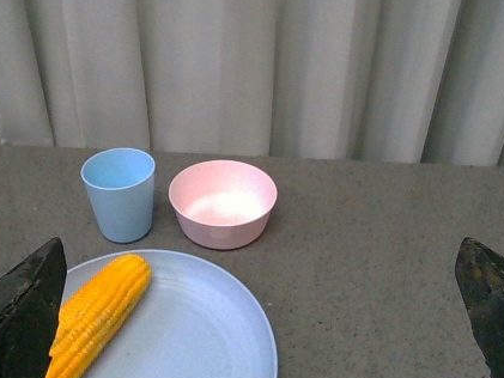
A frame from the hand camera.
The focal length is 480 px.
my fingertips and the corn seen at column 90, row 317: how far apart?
About 32.2cm
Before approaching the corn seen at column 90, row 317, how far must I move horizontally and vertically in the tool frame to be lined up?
Left by 10.7cm, then down by 24.2cm
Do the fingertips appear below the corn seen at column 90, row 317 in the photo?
No
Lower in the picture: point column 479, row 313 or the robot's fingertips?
Point column 479, row 313
